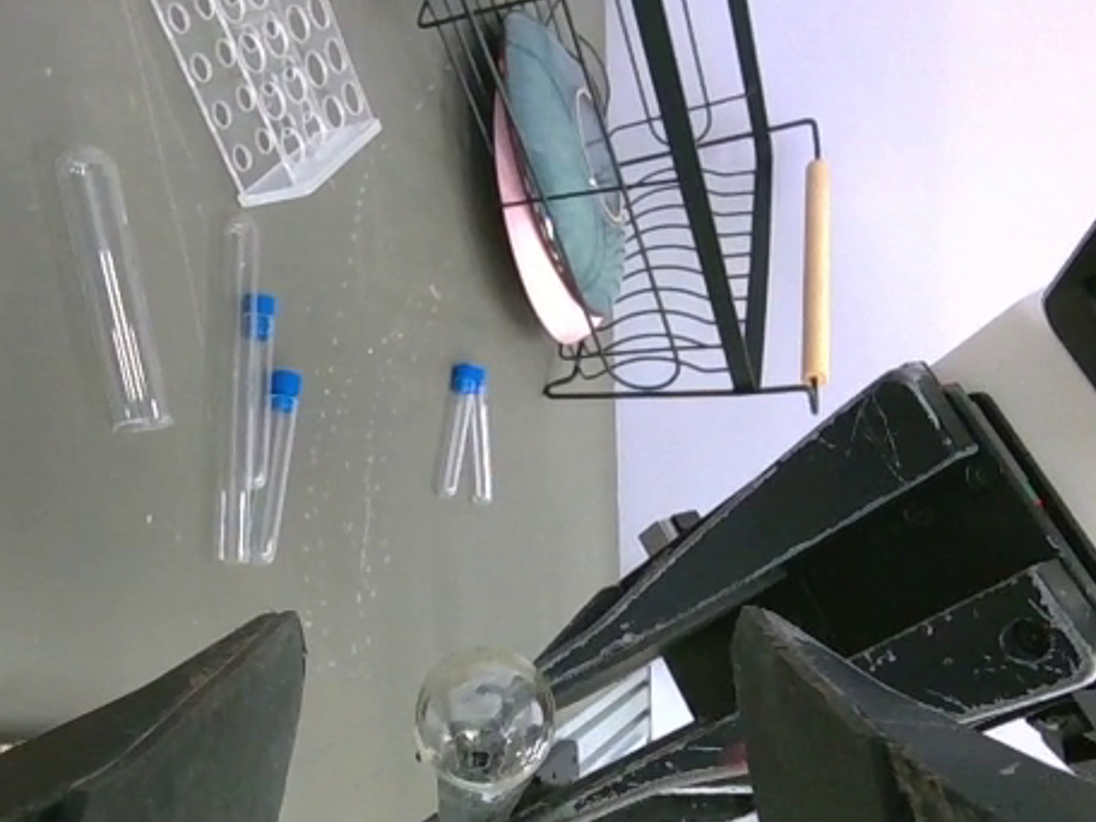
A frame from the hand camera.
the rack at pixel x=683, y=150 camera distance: 50.2 centimeters
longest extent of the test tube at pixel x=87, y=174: 10.3 centimeters
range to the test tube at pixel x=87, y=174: 33.4 centimeters
